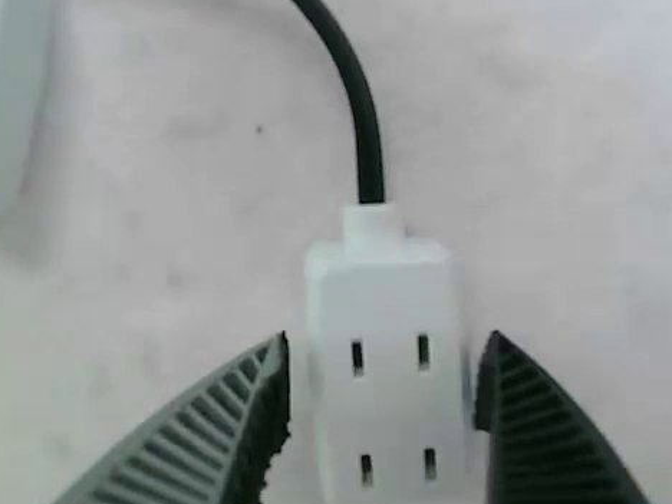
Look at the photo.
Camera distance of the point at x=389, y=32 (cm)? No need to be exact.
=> roughly 12 centimeters
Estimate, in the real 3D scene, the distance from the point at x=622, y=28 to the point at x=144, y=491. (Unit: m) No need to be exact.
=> roughly 0.11 meters
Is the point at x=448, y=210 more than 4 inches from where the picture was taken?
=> yes
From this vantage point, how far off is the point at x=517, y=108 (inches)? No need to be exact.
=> roughly 5 inches
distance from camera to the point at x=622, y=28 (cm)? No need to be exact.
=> roughly 12 centimeters
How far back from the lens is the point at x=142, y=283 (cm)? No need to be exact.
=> roughly 14 centimeters
